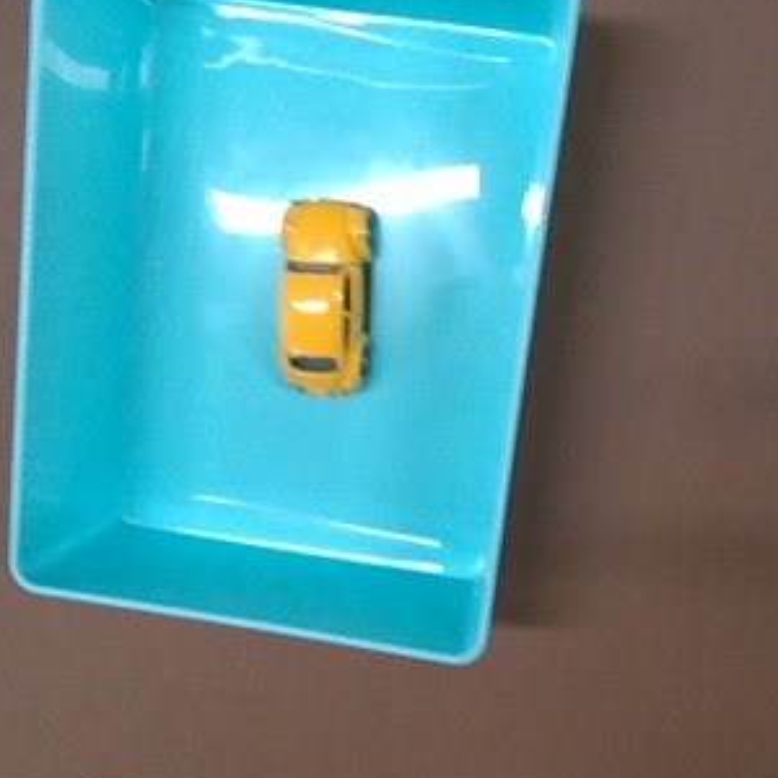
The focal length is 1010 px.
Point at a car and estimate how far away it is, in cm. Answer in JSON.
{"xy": [325, 229], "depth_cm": 52.7}
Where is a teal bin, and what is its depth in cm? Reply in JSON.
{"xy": [226, 71], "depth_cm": 54.1}
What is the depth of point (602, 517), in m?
0.574
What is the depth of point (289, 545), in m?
0.593
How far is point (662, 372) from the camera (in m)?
0.555
